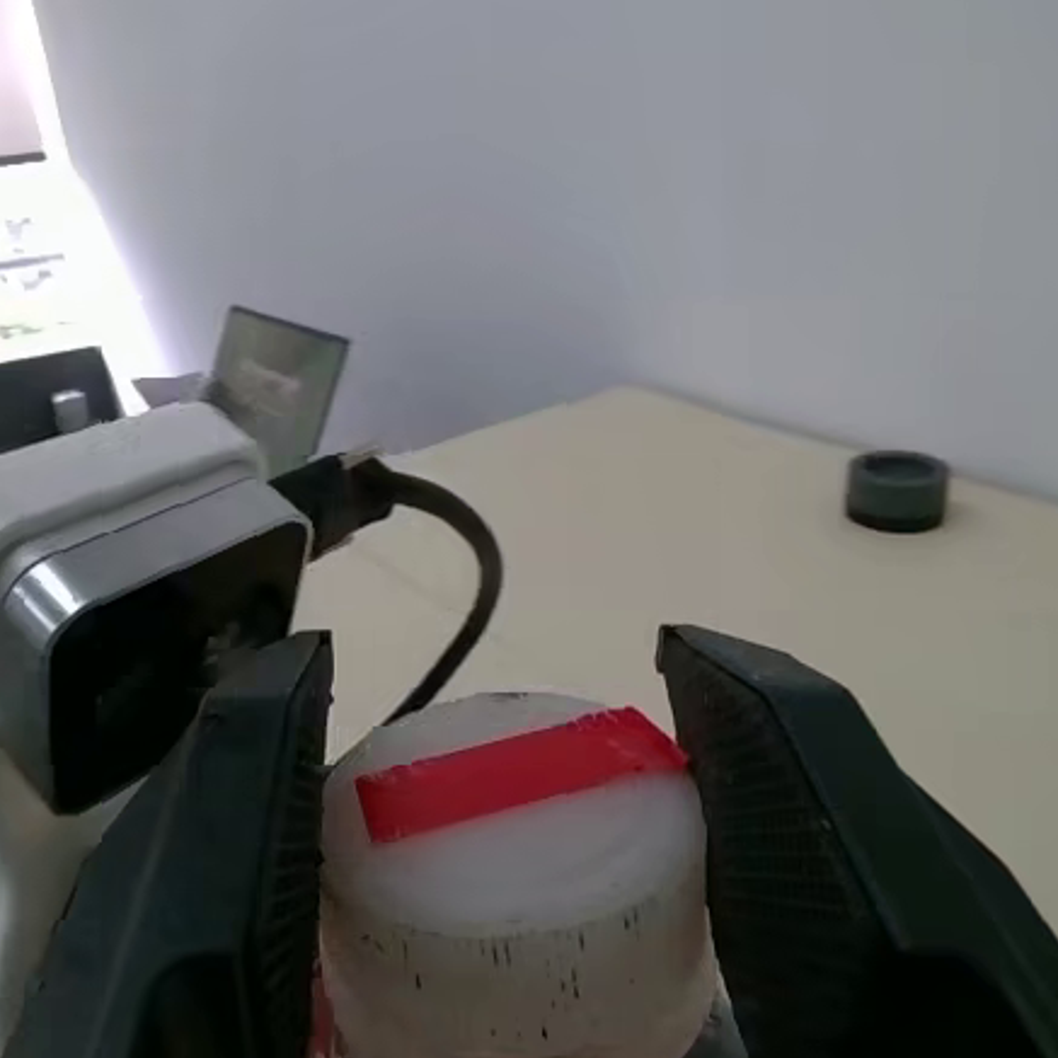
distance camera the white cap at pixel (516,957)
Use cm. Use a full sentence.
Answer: Measured from the camera, the white cap at pixel (516,957) is 8.0 centimetres away.
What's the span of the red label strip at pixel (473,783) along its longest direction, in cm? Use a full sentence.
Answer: The longest visible dimension of the red label strip at pixel (473,783) is 3.1 centimetres.
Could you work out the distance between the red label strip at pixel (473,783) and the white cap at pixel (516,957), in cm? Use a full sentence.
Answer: Measured in 3D, the distance from the red label strip at pixel (473,783) to the white cap at pixel (516,957) is 1.6 centimetres.
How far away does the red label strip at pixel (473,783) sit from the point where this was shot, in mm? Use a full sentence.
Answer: The camera is separated from the red label strip at pixel (473,783) by 90 millimetres.
